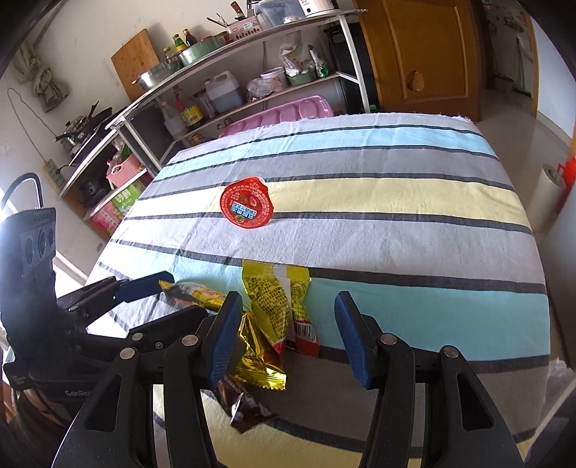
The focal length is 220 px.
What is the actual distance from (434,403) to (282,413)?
0.085m

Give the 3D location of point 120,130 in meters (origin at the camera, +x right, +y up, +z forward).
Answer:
(-0.728, 0.490, 0.668)

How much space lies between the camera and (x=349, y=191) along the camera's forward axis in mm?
184

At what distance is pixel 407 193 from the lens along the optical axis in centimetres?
16.0

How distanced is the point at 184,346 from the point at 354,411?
0.299 feet

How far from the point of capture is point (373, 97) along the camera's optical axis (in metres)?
0.864

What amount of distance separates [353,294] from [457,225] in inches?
3.70

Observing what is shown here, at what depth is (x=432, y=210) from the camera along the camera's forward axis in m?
0.142

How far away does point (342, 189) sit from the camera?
0.188m

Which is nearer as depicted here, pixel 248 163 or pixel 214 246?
pixel 214 246

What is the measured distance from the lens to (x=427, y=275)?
0.384 feet

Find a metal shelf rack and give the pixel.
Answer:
(225, 50)

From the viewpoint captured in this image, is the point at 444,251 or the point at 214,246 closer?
the point at 444,251

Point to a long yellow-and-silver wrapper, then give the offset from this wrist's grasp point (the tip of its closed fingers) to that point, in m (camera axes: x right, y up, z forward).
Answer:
(194,292), offset (-0.067, 0.001, 0.017)

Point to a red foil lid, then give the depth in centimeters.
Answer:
(247, 203), 18.1 centimeters

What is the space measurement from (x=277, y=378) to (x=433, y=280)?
0.351 ft

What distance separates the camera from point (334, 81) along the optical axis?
3.126 feet

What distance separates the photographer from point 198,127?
102.2cm

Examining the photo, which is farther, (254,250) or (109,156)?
(109,156)

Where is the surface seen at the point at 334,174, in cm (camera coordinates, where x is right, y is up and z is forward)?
(4.6, 6.5, 20.4)
